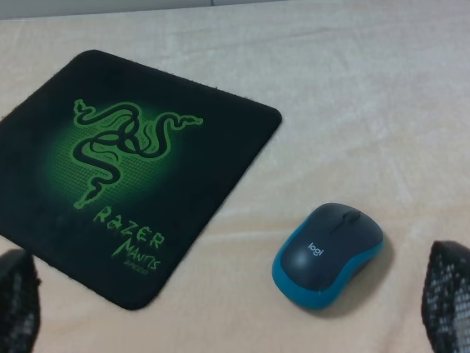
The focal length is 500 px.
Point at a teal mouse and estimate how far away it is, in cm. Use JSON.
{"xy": [330, 256], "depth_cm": 36.5}
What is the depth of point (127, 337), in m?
0.38
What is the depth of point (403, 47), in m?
0.57
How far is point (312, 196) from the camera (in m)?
0.45
